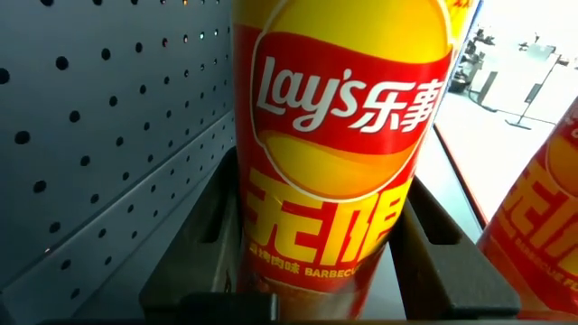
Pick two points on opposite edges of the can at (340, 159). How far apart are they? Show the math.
Actual span ~ 4.7 cm
Opposite edges: (238, 159), (415, 159)
Apparent span = 415 - 238 = 177 px
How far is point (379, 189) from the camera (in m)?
0.075
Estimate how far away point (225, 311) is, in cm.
6.0
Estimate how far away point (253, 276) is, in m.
0.094
